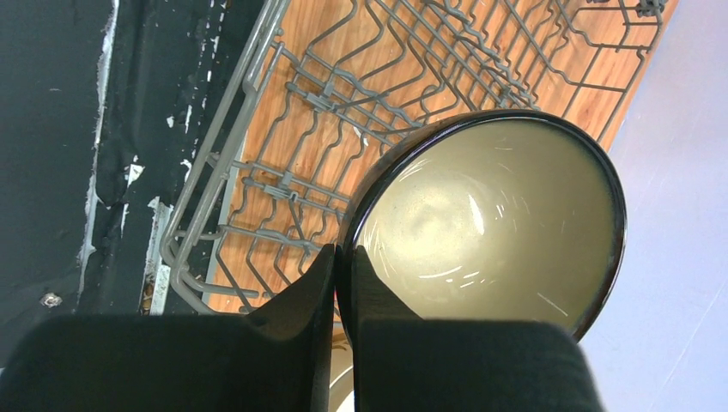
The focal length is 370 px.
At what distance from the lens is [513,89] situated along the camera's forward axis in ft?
1.550

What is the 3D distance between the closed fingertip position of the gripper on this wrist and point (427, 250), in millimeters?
60

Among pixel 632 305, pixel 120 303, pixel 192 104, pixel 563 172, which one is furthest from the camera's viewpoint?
pixel 632 305

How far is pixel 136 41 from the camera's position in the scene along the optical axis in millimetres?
233

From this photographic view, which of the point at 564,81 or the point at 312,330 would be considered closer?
the point at 312,330

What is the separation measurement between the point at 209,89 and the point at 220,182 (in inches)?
2.84

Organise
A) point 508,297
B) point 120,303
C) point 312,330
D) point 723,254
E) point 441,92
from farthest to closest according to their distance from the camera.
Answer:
point 723,254 > point 441,92 > point 120,303 > point 508,297 > point 312,330

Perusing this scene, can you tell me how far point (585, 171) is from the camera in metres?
0.148

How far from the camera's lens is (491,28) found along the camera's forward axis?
411mm

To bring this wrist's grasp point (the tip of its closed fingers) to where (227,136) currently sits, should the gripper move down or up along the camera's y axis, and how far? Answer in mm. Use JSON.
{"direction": "up", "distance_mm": 72}

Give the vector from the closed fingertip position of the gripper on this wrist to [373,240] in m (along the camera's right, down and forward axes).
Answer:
(0.012, -0.002, 0.027)

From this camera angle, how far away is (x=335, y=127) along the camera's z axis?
0.342 m

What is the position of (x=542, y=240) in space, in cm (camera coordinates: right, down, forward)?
(8.9, 1.8, 17.8)

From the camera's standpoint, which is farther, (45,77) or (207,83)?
(207,83)

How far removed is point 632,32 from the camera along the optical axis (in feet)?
1.955

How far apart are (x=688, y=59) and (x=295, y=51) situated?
722mm

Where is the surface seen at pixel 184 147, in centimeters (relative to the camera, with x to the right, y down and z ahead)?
(-13.1, -4.2, 27.4)

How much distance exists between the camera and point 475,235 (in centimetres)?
19.3

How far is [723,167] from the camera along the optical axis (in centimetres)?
59.2

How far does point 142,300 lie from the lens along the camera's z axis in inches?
11.76

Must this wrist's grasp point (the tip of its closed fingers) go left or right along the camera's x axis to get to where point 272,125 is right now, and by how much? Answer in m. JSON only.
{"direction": "left", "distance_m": 0.065}

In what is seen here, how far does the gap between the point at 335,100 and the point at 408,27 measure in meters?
0.099

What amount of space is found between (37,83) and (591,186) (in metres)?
0.295

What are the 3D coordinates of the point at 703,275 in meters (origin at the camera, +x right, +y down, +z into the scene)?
(0.561, 0.117, 0.598)

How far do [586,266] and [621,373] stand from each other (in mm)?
689

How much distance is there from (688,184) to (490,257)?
0.654 metres

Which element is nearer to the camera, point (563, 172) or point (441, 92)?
point (563, 172)
